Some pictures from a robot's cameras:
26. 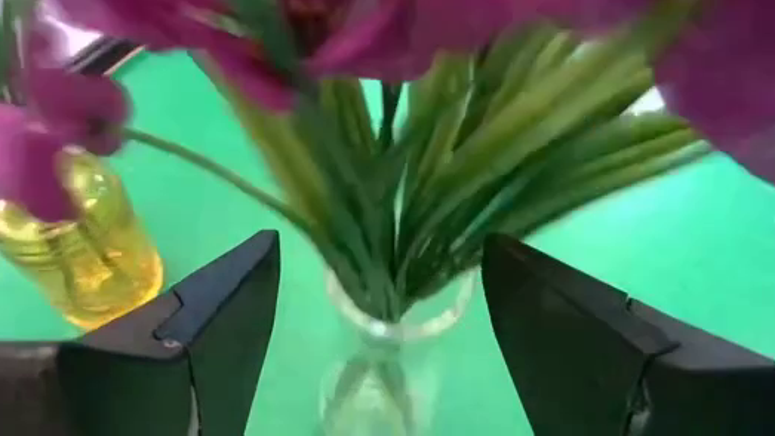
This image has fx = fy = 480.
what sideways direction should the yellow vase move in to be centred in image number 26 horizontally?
Right.
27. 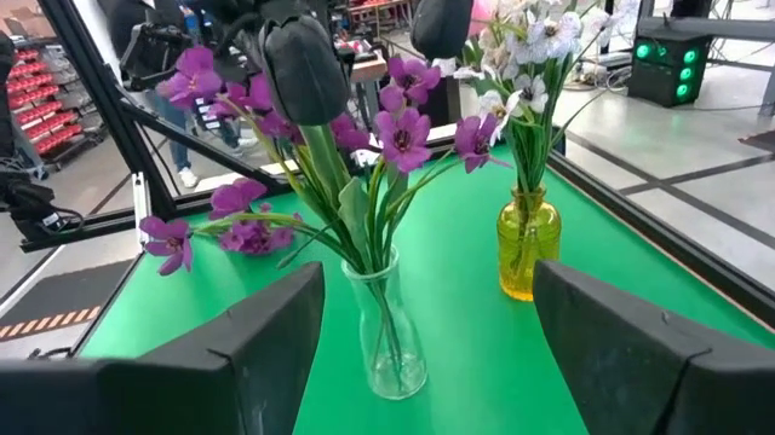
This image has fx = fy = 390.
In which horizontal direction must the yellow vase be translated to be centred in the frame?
Left.
